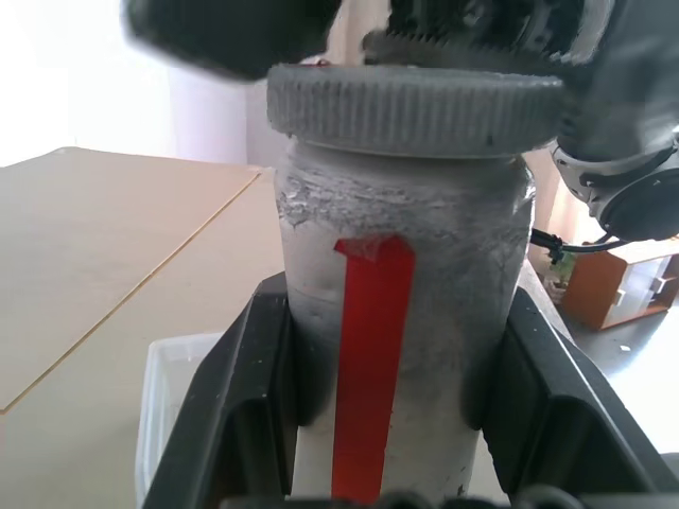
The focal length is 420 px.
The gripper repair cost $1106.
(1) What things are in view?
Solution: Lidded jar, black gripper, clear plastic container, table, cabinet, robot parts
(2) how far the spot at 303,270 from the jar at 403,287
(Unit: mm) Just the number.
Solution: 16
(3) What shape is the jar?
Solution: Roughly cylindrical
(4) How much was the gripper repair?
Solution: The gripper repair cost $1106.
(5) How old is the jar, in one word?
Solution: Unknown
